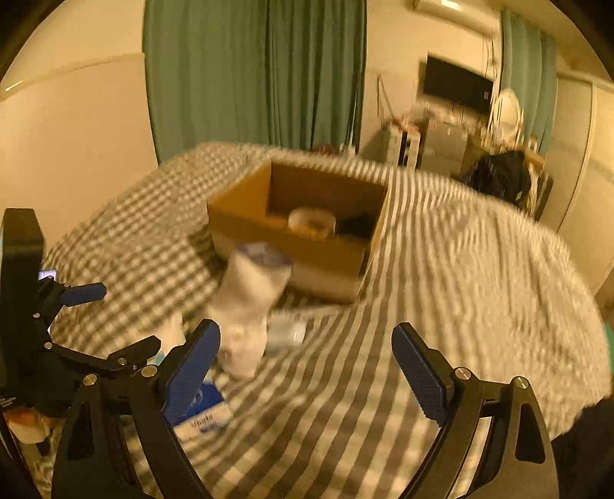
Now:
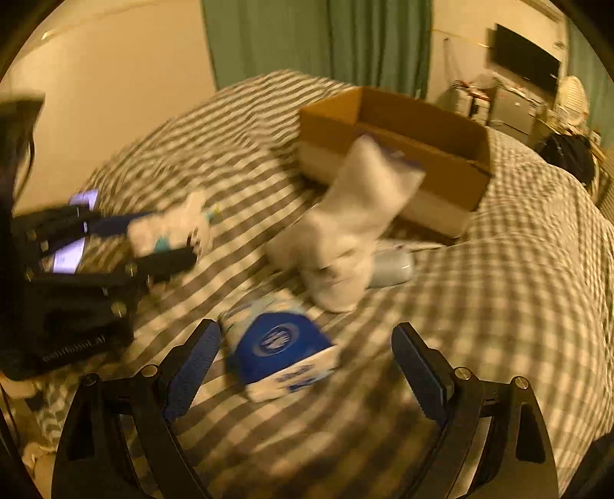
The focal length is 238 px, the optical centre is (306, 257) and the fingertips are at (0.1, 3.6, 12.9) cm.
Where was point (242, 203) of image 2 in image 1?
[168, 294]
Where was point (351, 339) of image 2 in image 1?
[245, 398]
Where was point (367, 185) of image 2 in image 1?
[242, 289]
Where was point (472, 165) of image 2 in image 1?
[348, 245]
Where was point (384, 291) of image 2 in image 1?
[276, 359]
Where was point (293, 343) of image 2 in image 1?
[200, 401]
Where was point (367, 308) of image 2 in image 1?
[261, 373]
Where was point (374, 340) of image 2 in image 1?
[263, 397]
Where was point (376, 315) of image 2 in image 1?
[266, 379]
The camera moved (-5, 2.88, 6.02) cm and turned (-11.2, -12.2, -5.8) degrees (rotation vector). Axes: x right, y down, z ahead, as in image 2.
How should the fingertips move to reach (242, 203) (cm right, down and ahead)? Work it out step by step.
Same point in image 1: (168, 294)
Lens distortion: too large to triangulate
Depth ≈ 21.5 cm
Right of the camera ≈ -6.1 cm
Down from the camera ≈ -5.1 cm
Offset = (right, down, depth) − fingertips = (-6.1, -5.1, 21.5) − (0.1, 3.6, 12.9) = (-6.2, -8.7, 8.6) cm
Between the fingers? no
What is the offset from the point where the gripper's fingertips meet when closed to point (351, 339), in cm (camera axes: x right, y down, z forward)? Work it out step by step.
Same point in image 1: (245, 398)
Lens distortion: too large to triangulate
Depth ≈ 14.0 cm
Right of the camera ≈ 2.8 cm
Down from the camera ≈ 5.1 cm
Offset = (right, down, depth) − fingertips = (2.8, 5.1, 14.0) − (0.1, 3.6, 12.9) = (2.7, 1.5, 1.1) cm
Between the fingers? maybe
